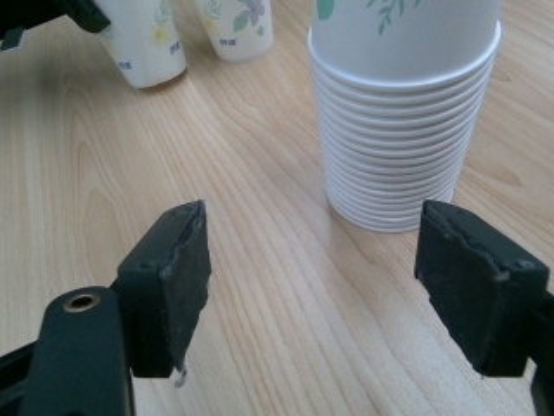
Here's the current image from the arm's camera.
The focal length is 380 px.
Query: Let me check the distance from point column 423, row 318 to point column 502, row 338. I need it in millimetres.
Result: 108 mm
Query: Looking at this photo, is point column 423, row 318 or point column 399, row 21 farther from where the picture was taken?
Result: Point column 423, row 318
Query: Calculate the distance from point column 399, row 21 to point column 132, row 129. I need it in millimetres.
Result: 237 mm
Query: Let me check the distance from point column 450, row 84 to point column 404, row 290. I need it in millimetres.
Result: 98 mm
